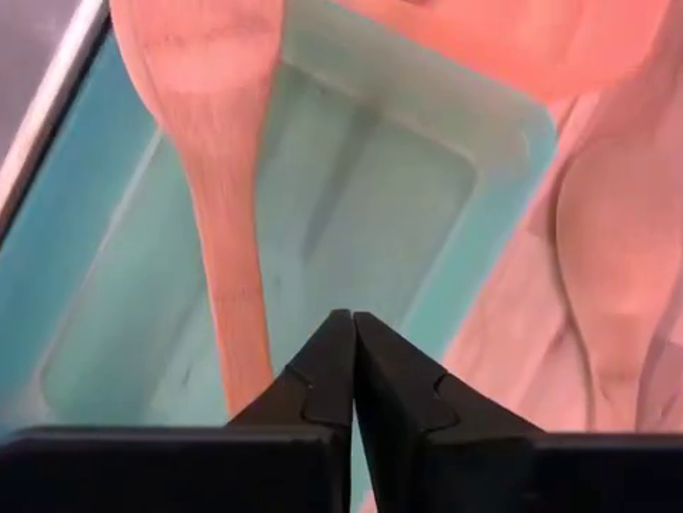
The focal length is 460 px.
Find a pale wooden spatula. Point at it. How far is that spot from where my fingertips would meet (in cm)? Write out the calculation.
Where the fingertips would meet: at (351, 342), depth: about 11.0 cm
Pale wooden spatula: at (621, 200), depth: about 23.4 cm
Ahead = object depth - fingertip depth = 23.4 - 11.0 = 12.4 cm
Right of the fingertips: about 15.0 cm
Down from the fingertips: about -5.1 cm
Distance = sqrt(ahead^2 + right^2 + down^2) = sqrt(12.4^2 + 15.0^2 + (-5.1)^2) = 20.1 cm
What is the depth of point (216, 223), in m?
0.189
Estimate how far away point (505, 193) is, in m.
0.243
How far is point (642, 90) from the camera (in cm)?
23.8
